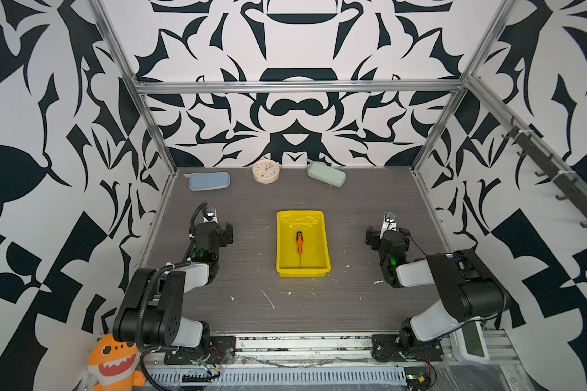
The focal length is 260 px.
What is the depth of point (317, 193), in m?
1.159
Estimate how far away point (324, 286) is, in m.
0.881
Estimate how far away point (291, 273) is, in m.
0.854
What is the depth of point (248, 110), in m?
1.055
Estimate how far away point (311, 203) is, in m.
1.112
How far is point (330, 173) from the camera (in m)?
1.197
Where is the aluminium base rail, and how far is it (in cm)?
(500, 349), 76.6 cm
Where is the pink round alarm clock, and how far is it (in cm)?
(265, 171), 118.4 cm
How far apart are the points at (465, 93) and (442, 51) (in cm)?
19.2
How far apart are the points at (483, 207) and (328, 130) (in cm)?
63.5
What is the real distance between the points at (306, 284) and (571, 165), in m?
0.761
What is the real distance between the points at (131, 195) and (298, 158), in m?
0.725
